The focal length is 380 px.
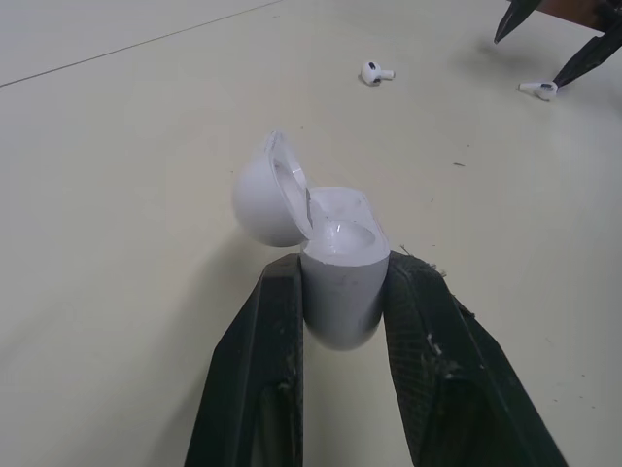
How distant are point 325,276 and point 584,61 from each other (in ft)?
1.120

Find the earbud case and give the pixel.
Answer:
(335,254)

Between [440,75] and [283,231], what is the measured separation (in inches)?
11.97

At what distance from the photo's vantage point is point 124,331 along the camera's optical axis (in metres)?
0.128

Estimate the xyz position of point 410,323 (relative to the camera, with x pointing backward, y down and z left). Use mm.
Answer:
(-70, 16, -18)

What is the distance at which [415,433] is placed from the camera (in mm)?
70

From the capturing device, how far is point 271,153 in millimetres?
90

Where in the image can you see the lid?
[263,200]

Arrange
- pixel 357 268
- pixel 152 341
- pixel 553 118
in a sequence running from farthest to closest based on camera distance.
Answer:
pixel 553 118
pixel 152 341
pixel 357 268

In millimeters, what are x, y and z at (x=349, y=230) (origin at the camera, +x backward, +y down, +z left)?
(-90, -1, -8)

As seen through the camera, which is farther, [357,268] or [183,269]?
[183,269]

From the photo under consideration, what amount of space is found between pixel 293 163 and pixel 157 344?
3.00 inches

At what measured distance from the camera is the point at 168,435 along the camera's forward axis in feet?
0.361

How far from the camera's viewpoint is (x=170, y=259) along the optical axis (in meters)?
0.151

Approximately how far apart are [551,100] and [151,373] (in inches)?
15.07

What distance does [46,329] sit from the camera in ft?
0.405

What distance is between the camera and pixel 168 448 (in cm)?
10.8

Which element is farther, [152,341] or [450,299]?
[152,341]

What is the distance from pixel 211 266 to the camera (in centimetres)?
15.2
